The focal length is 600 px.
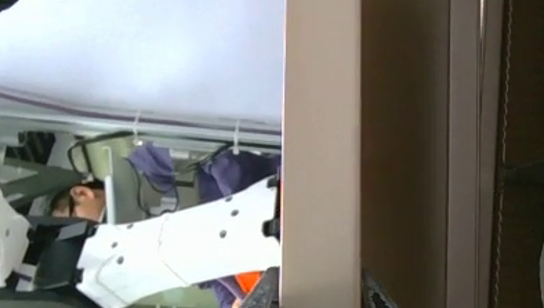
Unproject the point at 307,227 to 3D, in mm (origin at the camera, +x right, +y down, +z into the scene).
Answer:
(7, 14, 113)

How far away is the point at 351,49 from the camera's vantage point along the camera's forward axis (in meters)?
0.116

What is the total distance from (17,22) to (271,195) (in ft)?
1.474

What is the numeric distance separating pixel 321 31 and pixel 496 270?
207 millimetres

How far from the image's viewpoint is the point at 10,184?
80.1 cm

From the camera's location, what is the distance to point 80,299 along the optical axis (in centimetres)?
53.0

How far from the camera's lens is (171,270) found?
504mm

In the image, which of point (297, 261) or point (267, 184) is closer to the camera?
point (297, 261)

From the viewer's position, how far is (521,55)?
0.296 meters

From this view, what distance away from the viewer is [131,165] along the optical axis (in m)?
0.913

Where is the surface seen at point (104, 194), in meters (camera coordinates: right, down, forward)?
(-0.222, 0.055, 0.830)

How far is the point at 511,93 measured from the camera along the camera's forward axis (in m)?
0.294

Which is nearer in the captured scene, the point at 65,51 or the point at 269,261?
the point at 269,261

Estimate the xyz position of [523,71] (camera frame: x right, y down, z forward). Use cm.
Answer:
(12.8, -4.2, 29.4)

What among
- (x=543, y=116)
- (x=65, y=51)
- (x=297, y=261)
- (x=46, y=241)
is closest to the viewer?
(x=297, y=261)

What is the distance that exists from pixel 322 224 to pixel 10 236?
0.482 metres

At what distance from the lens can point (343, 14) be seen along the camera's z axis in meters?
0.117

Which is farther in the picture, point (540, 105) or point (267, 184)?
point (267, 184)

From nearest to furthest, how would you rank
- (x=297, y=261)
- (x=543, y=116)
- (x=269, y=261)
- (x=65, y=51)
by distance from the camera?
(x=297, y=261), (x=543, y=116), (x=269, y=261), (x=65, y=51)

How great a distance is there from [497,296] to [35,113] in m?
0.728

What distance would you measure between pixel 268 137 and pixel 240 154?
0.150 ft

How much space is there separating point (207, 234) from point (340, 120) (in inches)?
15.25

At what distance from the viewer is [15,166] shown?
85.5 cm
